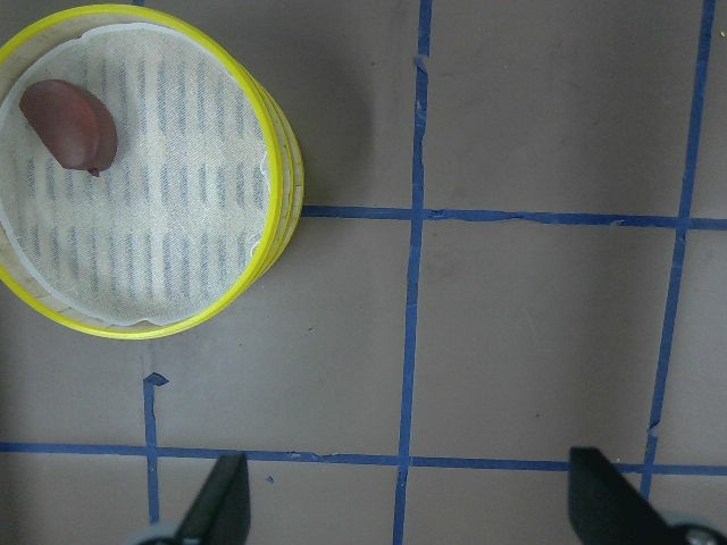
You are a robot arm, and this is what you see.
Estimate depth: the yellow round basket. roughly 36.8 centimetres
